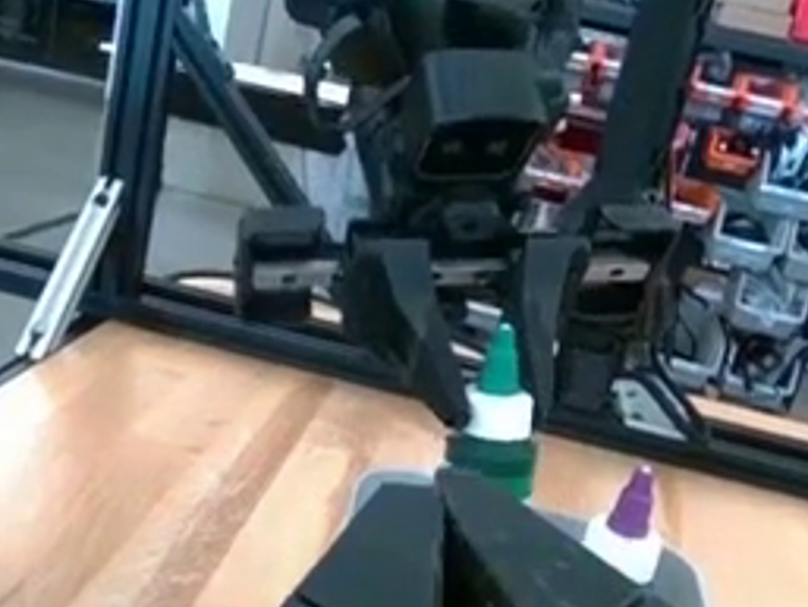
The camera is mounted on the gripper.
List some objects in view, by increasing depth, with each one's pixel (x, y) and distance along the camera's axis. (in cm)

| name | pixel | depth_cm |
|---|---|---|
| clear plastic tray | [724, 250] | 216.9 |
| clear plastic tray | [762, 394] | 224.3 |
| clear plastic tray | [699, 369] | 225.7 |

